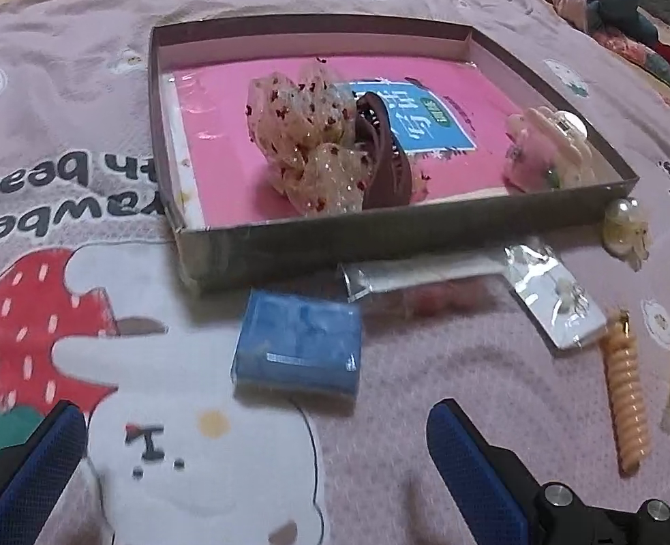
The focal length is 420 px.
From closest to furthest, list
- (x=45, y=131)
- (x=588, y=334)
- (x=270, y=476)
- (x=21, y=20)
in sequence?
1. (x=270, y=476)
2. (x=588, y=334)
3. (x=45, y=131)
4. (x=21, y=20)

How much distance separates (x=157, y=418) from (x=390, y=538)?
0.09 m

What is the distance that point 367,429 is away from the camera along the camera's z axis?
0.14 m

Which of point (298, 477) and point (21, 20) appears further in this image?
point (21, 20)

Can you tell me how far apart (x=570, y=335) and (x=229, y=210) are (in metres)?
0.18

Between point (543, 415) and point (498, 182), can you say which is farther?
point (498, 182)

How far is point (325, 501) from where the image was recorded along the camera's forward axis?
0.408ft

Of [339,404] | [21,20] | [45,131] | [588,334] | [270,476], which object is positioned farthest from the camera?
[21,20]

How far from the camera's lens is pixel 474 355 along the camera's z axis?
0.17 m

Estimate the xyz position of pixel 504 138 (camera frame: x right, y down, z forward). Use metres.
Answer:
(0.132, -0.100, 0.290)

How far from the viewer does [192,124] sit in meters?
0.24

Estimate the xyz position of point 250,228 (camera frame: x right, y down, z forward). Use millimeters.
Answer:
(-30, -16, 148)

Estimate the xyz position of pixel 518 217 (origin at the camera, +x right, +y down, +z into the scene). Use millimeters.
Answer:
(96, -28, 203)

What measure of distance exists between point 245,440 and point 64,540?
0.07 meters

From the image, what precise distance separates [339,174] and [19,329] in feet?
0.52

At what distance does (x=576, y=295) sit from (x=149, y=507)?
0.689 ft

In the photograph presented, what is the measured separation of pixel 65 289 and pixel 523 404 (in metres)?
0.20

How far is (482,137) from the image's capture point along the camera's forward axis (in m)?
0.28

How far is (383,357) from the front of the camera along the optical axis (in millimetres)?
163

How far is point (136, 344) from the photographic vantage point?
0.15m

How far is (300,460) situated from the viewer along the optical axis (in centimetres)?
13.2

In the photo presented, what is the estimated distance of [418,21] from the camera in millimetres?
337

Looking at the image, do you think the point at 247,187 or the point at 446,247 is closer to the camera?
the point at 446,247
